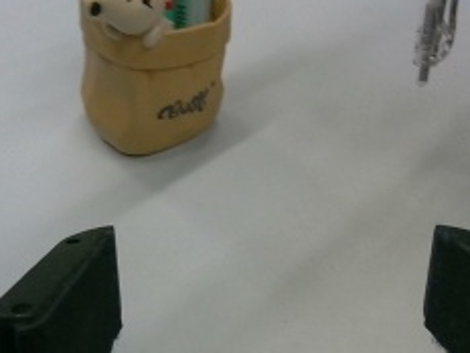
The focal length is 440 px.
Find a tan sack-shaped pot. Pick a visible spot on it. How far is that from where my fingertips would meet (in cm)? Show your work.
Where the fingertips would meet: at (278, 246), depth ≈ 11.2 cm
Tan sack-shaped pot: at (150, 88), depth ≈ 22.2 cm
Forward = object depth - fingertip depth = 22.2 - 11.2 = 11.0 cm
Right of the fingertips ≈ -5.4 cm
Down from the fingertips ≈ -7.3 cm
Distance = √(forward² + right² + down²) = √(11.0² + (-5.4)² + (-7.3)²) = 14.3 cm
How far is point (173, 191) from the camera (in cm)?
24.8
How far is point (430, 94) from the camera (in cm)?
34.4
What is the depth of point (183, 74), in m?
0.225
